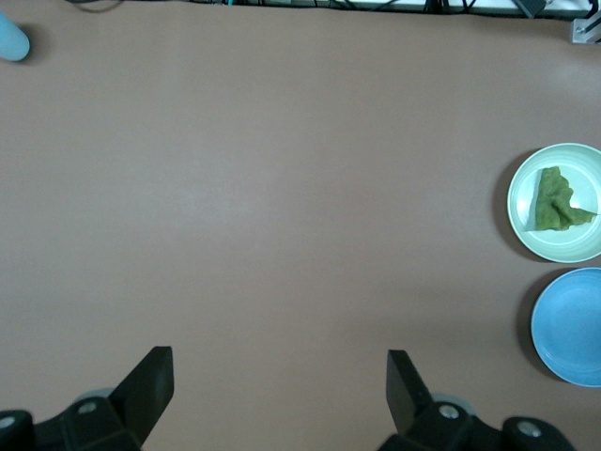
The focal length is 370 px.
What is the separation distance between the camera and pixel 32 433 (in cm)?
10.4

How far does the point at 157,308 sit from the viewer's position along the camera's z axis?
636 millimetres

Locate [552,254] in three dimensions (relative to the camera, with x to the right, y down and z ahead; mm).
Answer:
(423, 42, 613)

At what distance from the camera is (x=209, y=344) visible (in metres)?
0.633

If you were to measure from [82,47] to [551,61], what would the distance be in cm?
82.7

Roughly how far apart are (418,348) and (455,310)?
0.092 m

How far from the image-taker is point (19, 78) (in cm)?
64.8

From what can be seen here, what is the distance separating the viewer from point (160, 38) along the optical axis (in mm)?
642

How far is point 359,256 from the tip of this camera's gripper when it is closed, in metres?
0.477

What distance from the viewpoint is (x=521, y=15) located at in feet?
2.074

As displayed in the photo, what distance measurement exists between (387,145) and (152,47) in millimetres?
450

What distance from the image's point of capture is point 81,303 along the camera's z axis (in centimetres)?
64.0

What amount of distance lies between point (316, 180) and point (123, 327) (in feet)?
1.399

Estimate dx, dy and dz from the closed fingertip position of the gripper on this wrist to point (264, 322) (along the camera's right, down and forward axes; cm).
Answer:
(-5.8, 9.9, 46.7)

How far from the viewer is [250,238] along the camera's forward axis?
0.634 meters

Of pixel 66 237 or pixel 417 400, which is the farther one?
pixel 66 237

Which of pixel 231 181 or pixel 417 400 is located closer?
pixel 417 400

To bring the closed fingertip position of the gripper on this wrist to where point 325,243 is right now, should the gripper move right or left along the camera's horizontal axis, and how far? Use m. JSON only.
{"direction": "right", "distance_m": 0.048}

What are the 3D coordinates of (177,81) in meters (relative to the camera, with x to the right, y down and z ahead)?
(-0.224, -0.262, 0.640)

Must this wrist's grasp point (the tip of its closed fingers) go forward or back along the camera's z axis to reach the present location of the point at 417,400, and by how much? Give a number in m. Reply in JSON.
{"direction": "back", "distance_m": 0.051}

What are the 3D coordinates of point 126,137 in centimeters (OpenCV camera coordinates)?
(-31.4, -16.3, 64.2)

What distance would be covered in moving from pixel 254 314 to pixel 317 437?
24.0 cm

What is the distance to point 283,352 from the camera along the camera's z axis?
63.0cm

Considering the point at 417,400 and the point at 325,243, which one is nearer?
the point at 417,400

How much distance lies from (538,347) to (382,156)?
0.414 metres
